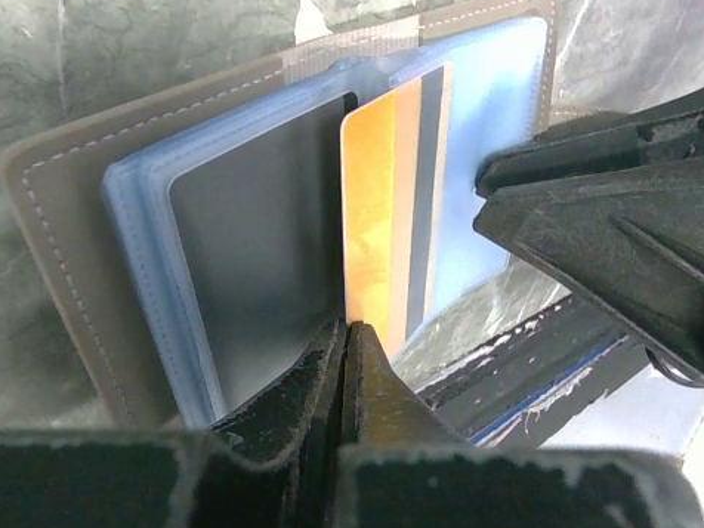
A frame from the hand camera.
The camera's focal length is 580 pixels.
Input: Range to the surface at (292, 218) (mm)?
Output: 130mm
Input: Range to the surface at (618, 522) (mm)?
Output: 29mm
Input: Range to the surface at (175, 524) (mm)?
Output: 30mm
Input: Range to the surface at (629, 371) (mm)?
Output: 413mm
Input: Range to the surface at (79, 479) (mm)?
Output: 32mm
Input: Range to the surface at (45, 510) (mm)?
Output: 31mm
